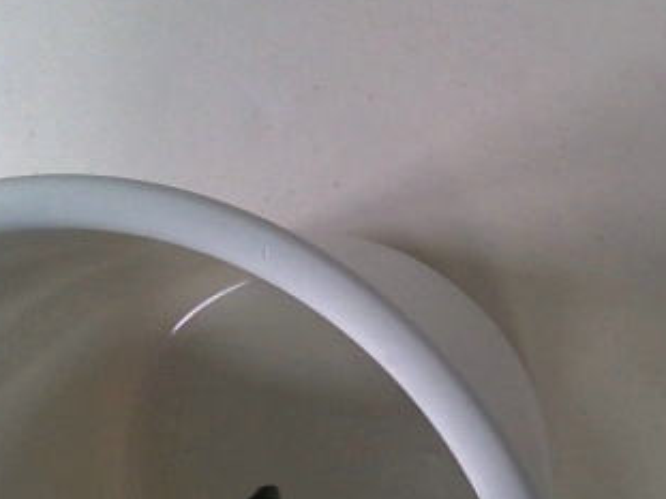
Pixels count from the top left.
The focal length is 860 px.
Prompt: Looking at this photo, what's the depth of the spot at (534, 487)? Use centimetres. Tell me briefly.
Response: It's 6.7 cm away.

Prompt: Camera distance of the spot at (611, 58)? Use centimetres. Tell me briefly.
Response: Roughly 14.9 cm from the viewpoint.

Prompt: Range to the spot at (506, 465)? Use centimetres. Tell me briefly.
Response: The camera is 6.7 cm from the spot at (506, 465).

